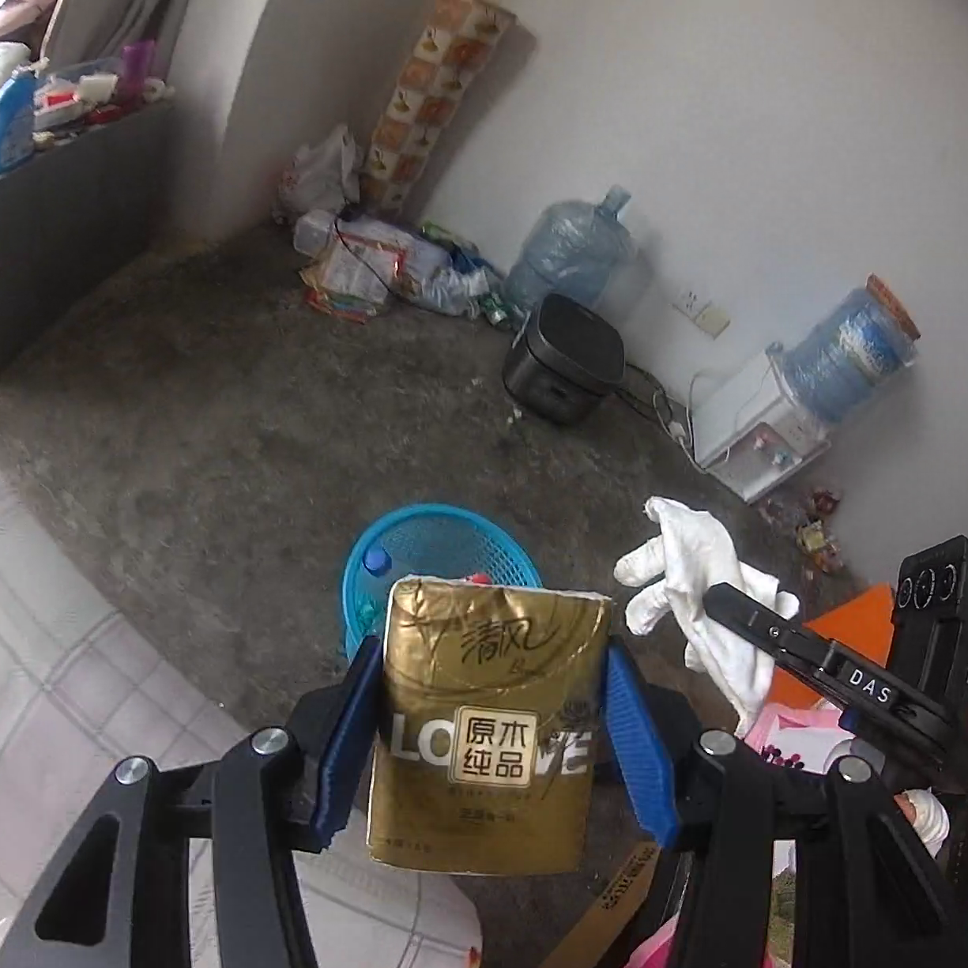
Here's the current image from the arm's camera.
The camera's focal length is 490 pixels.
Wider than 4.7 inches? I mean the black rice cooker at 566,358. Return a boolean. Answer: true
